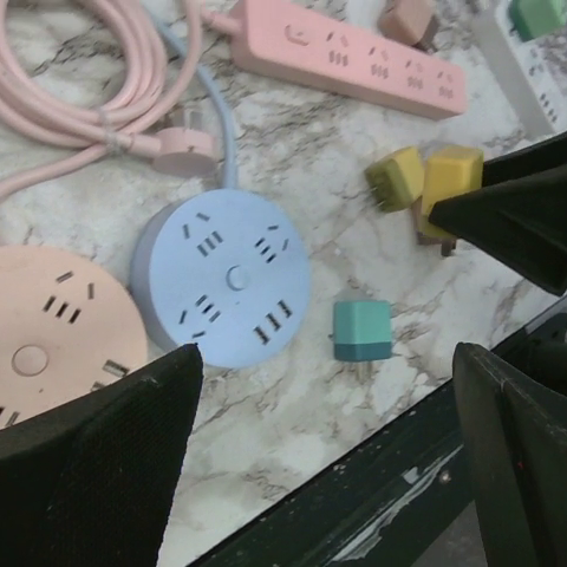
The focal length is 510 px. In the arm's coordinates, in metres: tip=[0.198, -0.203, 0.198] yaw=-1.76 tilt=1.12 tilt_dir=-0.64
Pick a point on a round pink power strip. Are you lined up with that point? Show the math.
Round pink power strip: pixel (11, 333)
Going straight down, the gripper lands at: (130, 340)
Offset right in the picture ≈ -0.053 m
Offset up in the picture ≈ 0.005 m
Picture right, in the arm's axes = (cos(yaw), sin(yaw)) = (cos(-1.76), sin(-1.76)) = (-0.188, -0.982)
Picture up, in the arm's axes = (-sin(yaw), cos(yaw)) = (0.982, -0.188)
Move = offset right × picture right + offset up × picture up = -0.053 × (-0.188, -0.982) + 0.005 × (0.982, -0.188) = (0.015, 0.051) m
Target = tip + move = (0.198, -0.203) + (0.015, 0.051) = (0.213, -0.152) m
Distance to move = √(0.015² + 0.051²) = 0.053 m
Lined up (within 0.02 m)? 0.053 ≥ 0.02, so no
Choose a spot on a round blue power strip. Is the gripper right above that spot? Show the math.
Round blue power strip: pixel (220, 260)
Going straight down, the gripper lands at: (130, 340)
Offset right in the picture ≈ 0.050 m
Offset up in the picture ≈ 0.046 m
Picture right, in the arm's axes = (cos(yaw), sin(yaw)) = (cos(-1.76), sin(-1.76)) = (-0.188, -0.982)
Picture up, in the arm's axes = (-sin(yaw), cos(yaw)) = (0.982, -0.188)
Move = offset right × picture right + offset up × picture up = 0.050 × (-0.188, -0.982) + 0.046 × (0.982, -0.188) = (0.036, -0.058) m
Target = tip + move = (0.198, -0.203) + (0.036, -0.058) = (0.234, -0.261) m
Distance to move = √(0.036² + (-0.058)²) = 0.068 m
Lined up (within 0.02 m)? 0.068 ≥ 0.02, so no
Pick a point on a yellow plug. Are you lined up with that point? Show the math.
Yellow plug: pixel (393, 176)
Going straight down, the gripper lands at: (130, 340)
Offset right in the picture ≈ 0.199 m
Offset up in the picture ≈ 0.126 m
Picture right, in the arm's axes = (cos(yaw), sin(yaw)) = (cos(-1.76), sin(-1.76)) = (-0.188, -0.982)
Picture up, in the arm's axes = (-sin(yaw), cos(yaw)) = (0.982, -0.188)
Move = offset right × picture right + offset up × picture up = 0.199 × (-0.188, -0.982) + 0.126 × (0.982, -0.188) = (0.086, -0.219) m
Target = tip + move = (0.198, -0.203) + (0.086, -0.219) = (0.284, -0.422) m
Distance to move = √(0.086² + (-0.219)²) = 0.235 m
Lined up (within 0.02 m)? 0.235 ≥ 0.02, so no
